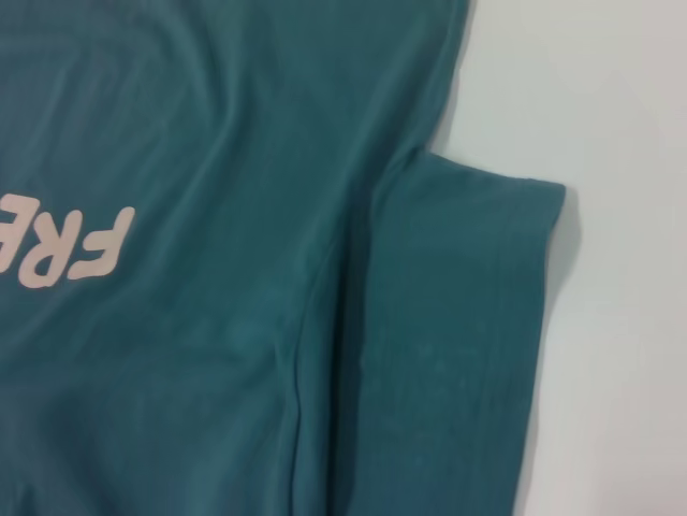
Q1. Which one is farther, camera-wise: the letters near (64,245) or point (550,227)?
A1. letters near (64,245)

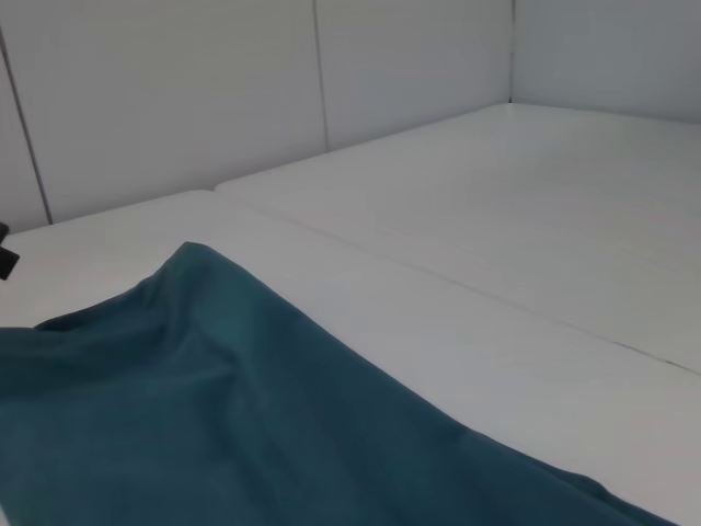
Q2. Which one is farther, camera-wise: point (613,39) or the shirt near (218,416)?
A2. point (613,39)

